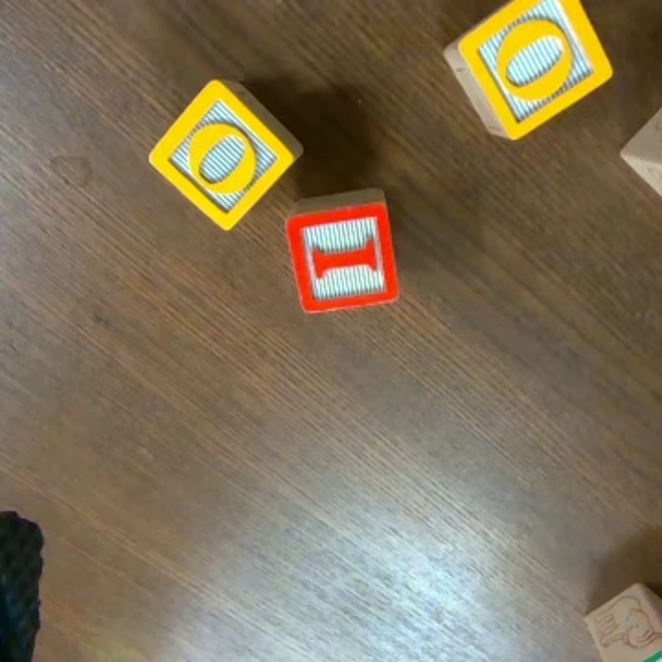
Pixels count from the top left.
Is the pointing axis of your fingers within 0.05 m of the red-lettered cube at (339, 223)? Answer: yes
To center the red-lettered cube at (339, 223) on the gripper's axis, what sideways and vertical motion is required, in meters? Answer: right by 0.002 m and up by 0.025 m
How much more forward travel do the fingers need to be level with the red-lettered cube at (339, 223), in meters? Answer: 0.097 m
